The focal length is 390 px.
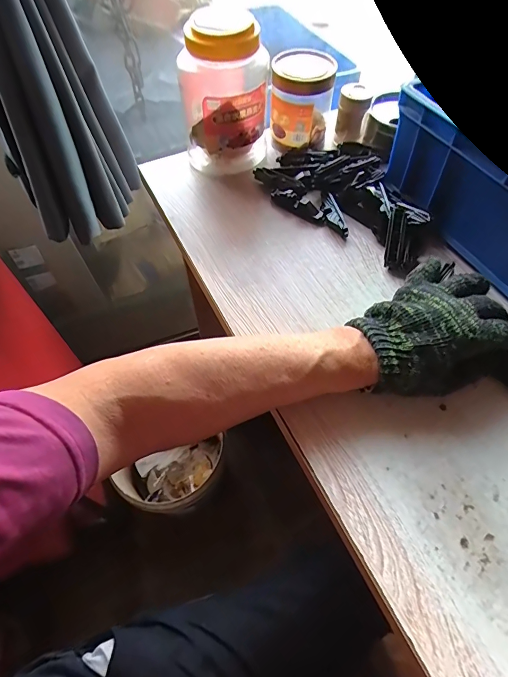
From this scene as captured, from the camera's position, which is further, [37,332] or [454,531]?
[37,332]

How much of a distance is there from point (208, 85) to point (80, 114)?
0.210m

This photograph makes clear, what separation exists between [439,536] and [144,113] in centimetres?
110.5

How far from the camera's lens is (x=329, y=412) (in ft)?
1.164

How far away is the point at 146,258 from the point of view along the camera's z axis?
1.330m

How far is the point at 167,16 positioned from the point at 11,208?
0.541 meters

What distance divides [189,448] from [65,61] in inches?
32.77

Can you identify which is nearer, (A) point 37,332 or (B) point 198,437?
(B) point 198,437

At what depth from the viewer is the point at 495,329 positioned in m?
0.340

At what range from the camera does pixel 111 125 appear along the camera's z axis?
0.636 metres

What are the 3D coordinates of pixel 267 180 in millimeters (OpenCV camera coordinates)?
(19, -217, 536)

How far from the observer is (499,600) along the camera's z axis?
284mm

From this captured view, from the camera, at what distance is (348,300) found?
0.442 m

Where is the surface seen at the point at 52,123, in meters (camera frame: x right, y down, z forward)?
(-0.285, -0.303, 0.555)

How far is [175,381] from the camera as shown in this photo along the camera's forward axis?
0.977 feet

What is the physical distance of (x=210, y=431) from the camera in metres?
0.328

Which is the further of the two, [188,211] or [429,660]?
[188,211]

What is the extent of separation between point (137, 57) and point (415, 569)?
1.063 metres

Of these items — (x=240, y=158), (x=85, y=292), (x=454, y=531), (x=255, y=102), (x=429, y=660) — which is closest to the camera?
(x=429, y=660)

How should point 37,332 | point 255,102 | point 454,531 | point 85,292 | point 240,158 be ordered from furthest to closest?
1. point 85,292
2. point 37,332
3. point 240,158
4. point 255,102
5. point 454,531

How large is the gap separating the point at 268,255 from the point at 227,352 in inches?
7.84

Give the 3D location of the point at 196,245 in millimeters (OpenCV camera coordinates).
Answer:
(-71, -116, 486)

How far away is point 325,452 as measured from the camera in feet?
1.128
